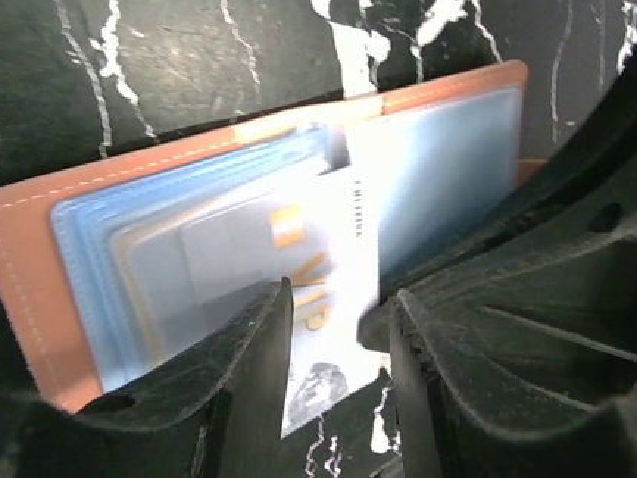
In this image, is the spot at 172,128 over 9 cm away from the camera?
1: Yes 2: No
1
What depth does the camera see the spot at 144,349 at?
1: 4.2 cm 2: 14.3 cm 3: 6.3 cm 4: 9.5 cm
2
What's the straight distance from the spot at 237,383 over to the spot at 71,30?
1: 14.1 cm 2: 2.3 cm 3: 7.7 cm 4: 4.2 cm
3
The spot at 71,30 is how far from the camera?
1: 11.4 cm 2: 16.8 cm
1
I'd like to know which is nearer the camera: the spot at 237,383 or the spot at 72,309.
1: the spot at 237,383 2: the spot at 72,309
1
